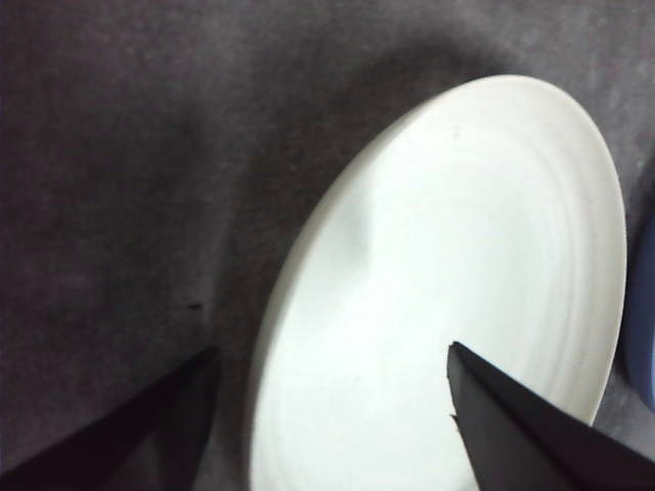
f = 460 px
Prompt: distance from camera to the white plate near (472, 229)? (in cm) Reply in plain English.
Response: Its depth is about 19.6 centimeters.

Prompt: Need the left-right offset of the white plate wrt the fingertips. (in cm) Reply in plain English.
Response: 5.7 centimeters right, more or less.

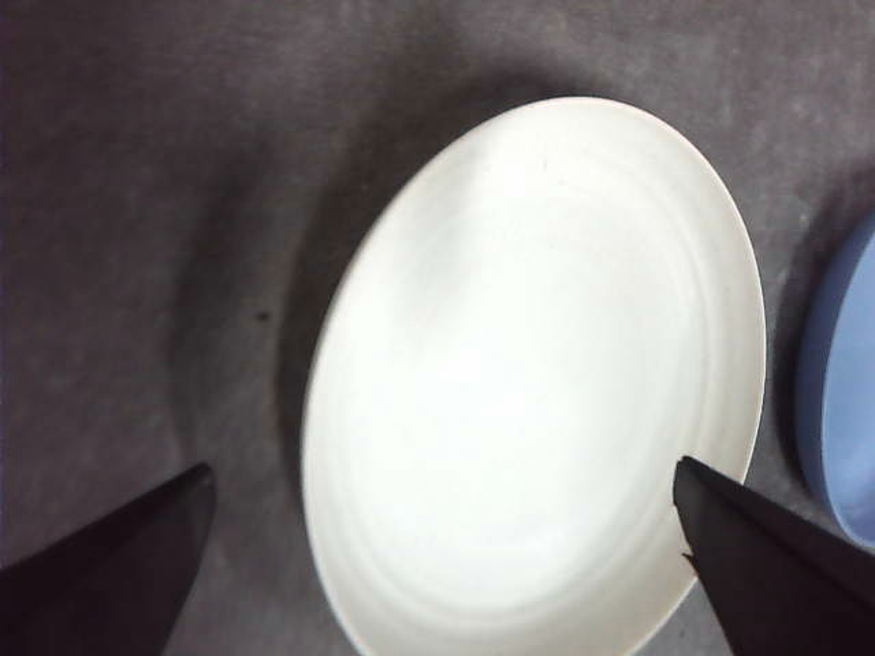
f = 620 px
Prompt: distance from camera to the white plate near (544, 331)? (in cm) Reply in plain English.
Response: Its depth is about 23.4 centimeters.

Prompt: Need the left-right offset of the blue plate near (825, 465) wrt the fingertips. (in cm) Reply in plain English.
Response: 18.5 centimeters right, more or less.

